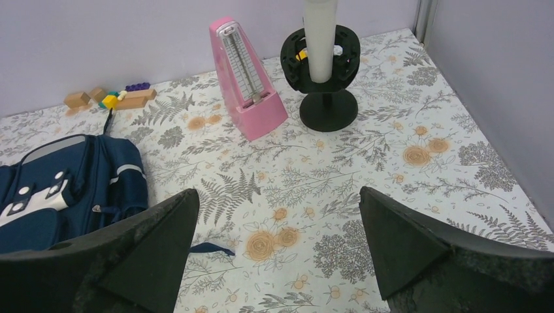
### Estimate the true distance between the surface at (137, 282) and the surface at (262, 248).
33.3 cm

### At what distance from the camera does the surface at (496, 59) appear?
42.6 cm

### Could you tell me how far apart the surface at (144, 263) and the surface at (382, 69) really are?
59.9 cm

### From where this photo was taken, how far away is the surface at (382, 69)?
58.5 cm

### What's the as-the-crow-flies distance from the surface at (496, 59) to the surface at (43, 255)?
55.6 cm

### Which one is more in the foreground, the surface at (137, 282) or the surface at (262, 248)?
The surface at (137, 282)

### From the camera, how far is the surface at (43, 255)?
6.1 cm

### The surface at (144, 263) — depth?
9.1 cm

